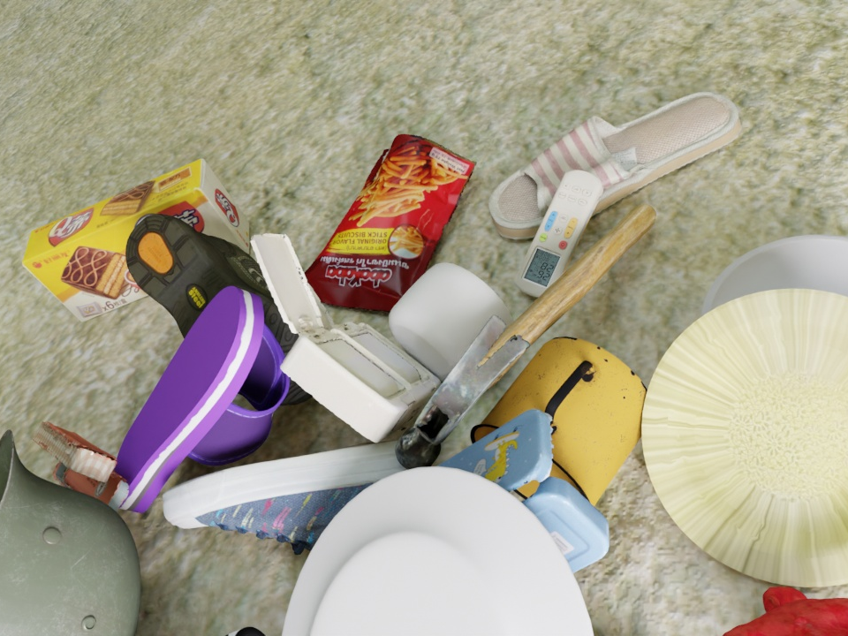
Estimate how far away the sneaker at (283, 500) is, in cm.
64.4
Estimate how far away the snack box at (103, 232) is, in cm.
94.7
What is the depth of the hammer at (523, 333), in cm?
63.5
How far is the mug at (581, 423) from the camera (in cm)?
57.1
